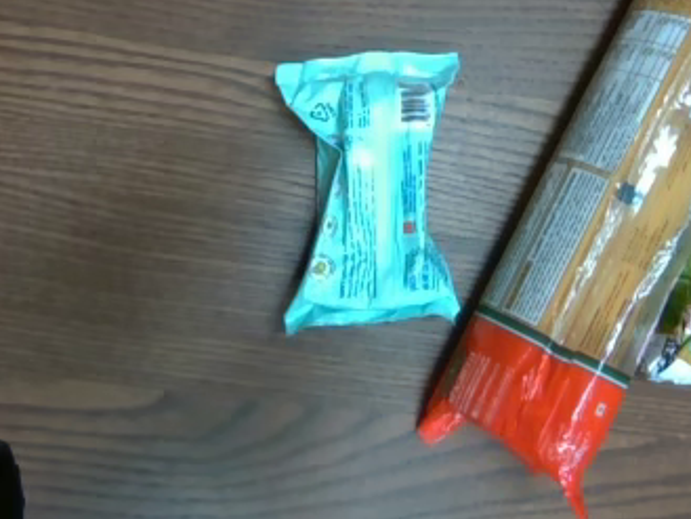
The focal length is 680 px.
The depth at pixel 349,349 is 34 centimeters.
Pixel 358,385 sits 34 centimeters from the camera.
The z-distance from the camera to pixel 190,150 is 33 centimeters.
The camera is separated from pixel 198,183 by 33 centimeters.
Measured from the camera, pixel 629,3 is 34 centimeters away.
The distance between the lens and pixel 608,206 is 30 centimeters.
